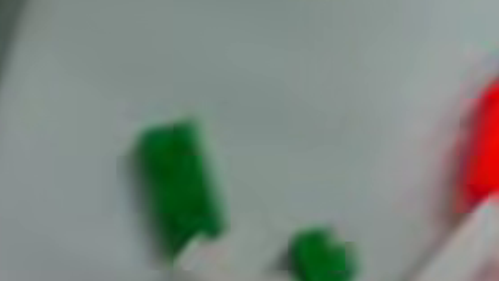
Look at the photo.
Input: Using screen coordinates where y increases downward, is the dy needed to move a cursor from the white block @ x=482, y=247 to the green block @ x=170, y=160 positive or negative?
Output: negative
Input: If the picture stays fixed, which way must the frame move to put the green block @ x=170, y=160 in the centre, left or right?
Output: left
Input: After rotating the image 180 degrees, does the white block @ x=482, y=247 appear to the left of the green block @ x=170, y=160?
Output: yes
